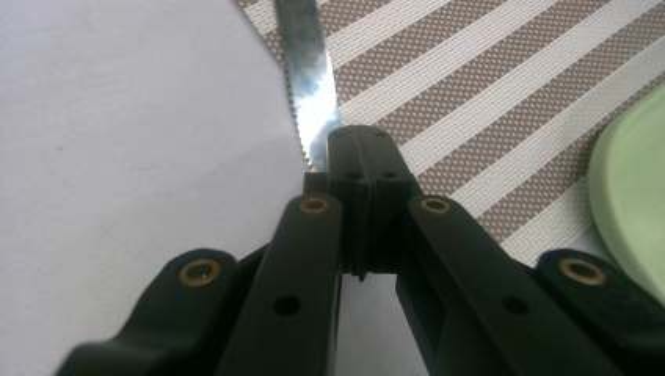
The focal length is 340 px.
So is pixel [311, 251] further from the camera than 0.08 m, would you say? no
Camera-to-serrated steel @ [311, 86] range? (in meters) It's 0.113 m away.
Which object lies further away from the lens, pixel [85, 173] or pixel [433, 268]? My answer is pixel [85, 173].
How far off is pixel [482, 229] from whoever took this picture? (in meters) Roughly 0.070 m from the viewpoint.
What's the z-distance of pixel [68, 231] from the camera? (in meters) Roughly 0.099 m from the viewpoint.
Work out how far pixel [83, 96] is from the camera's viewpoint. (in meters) The camera is 0.106 m from pixel [83, 96].
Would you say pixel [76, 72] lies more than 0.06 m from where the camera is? yes
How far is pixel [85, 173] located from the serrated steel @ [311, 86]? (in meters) They're about 0.075 m apart.
